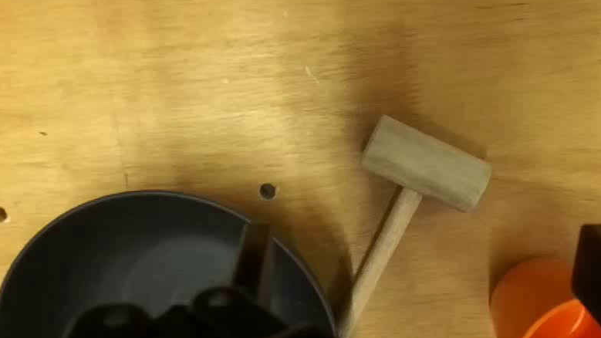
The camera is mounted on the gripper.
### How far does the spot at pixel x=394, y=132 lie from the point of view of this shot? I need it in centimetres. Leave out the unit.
28.6

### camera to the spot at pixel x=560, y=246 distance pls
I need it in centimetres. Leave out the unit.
30.5

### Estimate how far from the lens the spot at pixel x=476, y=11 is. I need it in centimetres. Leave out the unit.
29.2

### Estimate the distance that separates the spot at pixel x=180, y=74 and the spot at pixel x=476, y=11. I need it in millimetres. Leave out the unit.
161

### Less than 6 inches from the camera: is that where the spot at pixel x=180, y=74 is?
Nope.

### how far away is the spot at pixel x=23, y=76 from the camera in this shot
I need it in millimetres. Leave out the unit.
322

